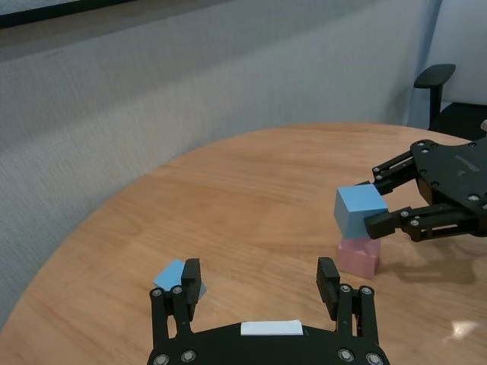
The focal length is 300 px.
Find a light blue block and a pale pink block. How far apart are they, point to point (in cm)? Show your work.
Light blue block: at (359, 201), depth ~ 22.7 cm
Pale pink block: at (358, 254), depth ~ 24.9 cm
Difference across the image ~ 4.6 cm
Depth difference = 24.9 - 22.7 = 2.2 cm
Total distance = sqrt(difference across the image**2 + depth difference**2) = sqrt(4.6**2 + 2.2**2) = 5.1 cm
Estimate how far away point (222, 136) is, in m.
0.59
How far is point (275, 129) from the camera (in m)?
0.54
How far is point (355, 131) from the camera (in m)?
0.48
